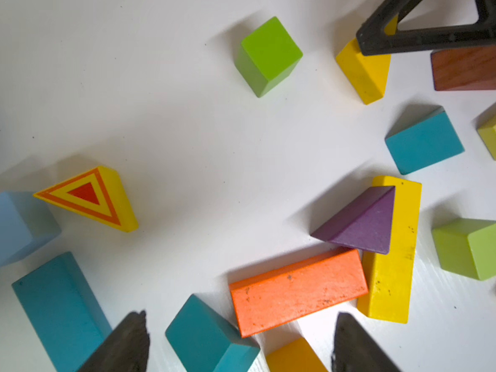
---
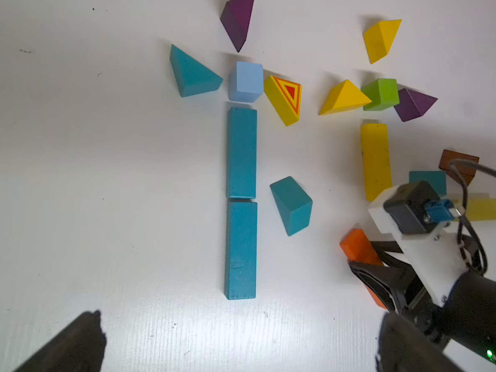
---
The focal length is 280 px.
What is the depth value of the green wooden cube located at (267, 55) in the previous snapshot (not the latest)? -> 0.171 m.
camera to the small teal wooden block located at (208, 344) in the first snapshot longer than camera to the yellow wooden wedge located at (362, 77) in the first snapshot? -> No.
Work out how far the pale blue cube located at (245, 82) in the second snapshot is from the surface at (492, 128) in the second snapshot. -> 0.421 m.
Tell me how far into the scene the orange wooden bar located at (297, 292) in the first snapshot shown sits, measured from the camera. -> 0.186 m.
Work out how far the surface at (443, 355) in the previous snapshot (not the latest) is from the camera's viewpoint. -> 0.217 m.
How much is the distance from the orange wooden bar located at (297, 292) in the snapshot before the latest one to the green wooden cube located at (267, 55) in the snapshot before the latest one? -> 0.141 m.
